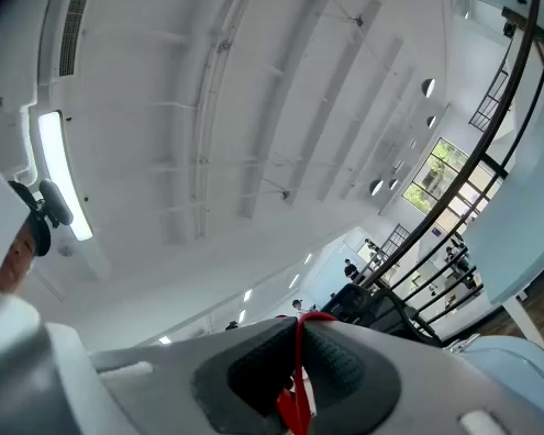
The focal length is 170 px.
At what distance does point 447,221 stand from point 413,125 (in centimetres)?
484.2

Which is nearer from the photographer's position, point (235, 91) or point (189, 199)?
point (235, 91)

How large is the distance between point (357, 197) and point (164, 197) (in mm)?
7823

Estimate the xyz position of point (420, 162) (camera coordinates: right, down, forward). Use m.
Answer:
(6.688, -2.805, 5.785)

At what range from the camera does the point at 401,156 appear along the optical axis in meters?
6.035

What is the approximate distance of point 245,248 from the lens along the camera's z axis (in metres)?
3.823

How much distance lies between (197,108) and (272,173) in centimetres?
218.9

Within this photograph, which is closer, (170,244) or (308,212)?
(170,244)

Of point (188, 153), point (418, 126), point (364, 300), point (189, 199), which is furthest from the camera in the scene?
point (418, 126)

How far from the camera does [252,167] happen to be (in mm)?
3393

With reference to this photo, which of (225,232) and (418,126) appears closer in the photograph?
(225,232)

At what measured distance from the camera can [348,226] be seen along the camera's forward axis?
6.185 meters

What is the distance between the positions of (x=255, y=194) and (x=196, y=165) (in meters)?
1.455

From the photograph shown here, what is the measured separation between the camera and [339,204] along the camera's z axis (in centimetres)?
669.7

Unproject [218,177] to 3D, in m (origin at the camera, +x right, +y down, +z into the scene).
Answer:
(-0.965, -0.718, 2.970)

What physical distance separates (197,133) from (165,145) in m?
0.456

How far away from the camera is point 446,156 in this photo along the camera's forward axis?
16.303 feet

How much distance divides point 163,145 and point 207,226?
177.3 centimetres

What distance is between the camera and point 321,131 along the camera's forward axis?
3818 mm

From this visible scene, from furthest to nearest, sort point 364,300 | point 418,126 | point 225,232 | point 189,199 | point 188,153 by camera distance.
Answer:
point 418,126 > point 225,232 > point 189,199 > point 188,153 > point 364,300

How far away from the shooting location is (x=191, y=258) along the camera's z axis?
3140mm

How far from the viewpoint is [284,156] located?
3.826 metres

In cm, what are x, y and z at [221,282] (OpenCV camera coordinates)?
(-101.0, 124.6, 308.4)
